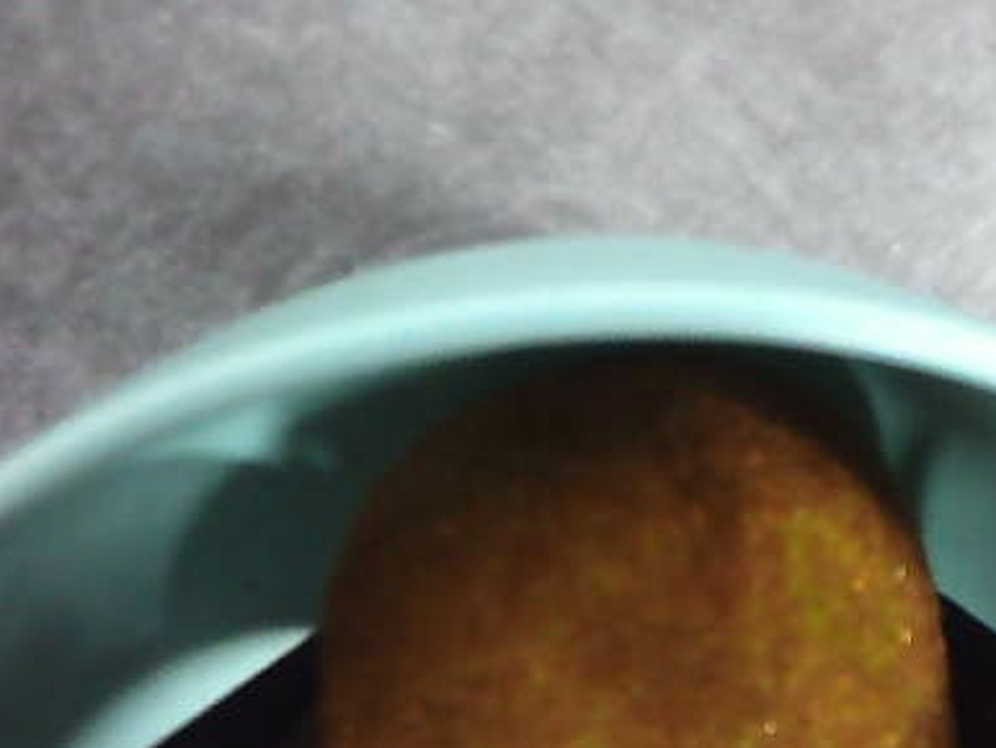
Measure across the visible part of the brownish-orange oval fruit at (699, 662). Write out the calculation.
Physical span ≈ 5.0 cm
Opposite edges: (326, 662), (943, 662)
Span in the image = 943 − 326 = 617 px
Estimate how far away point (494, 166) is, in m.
0.117
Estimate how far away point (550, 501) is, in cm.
9.2
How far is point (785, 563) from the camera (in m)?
0.089
